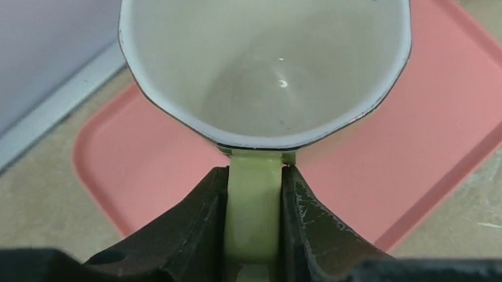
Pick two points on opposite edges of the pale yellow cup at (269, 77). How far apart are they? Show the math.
Actual span: about 6.9 cm
Opposite edges: (179, 119), (409, 13)
Span in the image = sqrt((409 - 179)^2 + (119 - 13)^2) = 253 px
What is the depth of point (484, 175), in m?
0.312
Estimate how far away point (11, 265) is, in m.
0.033
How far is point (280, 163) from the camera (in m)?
0.116
